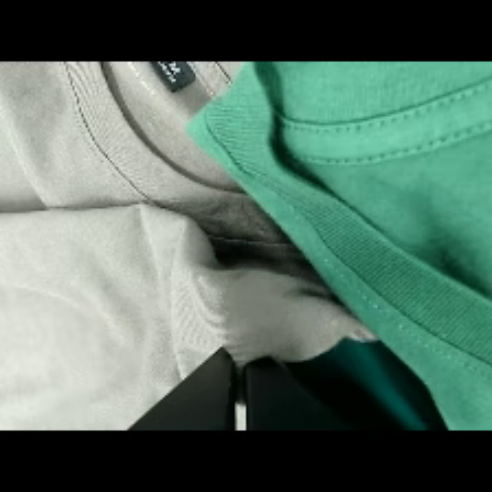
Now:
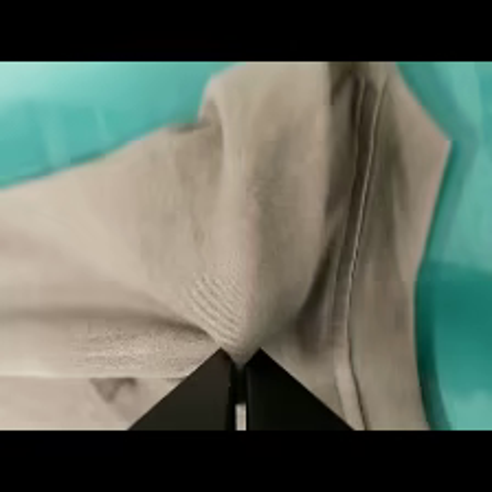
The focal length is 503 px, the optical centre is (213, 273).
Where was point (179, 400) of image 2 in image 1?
on the gripper
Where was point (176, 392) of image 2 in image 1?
on the gripper
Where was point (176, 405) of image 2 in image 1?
on the gripper
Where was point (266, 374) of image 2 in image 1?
on the gripper
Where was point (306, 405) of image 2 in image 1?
on the gripper
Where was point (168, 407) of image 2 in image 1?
on the gripper
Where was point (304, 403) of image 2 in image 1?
on the gripper
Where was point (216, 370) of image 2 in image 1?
on the gripper
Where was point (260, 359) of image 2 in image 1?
on the gripper
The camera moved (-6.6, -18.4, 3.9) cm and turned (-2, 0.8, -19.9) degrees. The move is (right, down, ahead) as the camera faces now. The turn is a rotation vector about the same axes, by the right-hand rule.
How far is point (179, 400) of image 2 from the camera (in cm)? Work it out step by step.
Match in image 1: it moves with the camera, so can't triangulate
Estimated depth ~ 12.0 cm
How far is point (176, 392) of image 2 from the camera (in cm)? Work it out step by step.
Match in image 1: it moves with the camera, so can't triangulate
Estimated depth ~ 12.6 cm
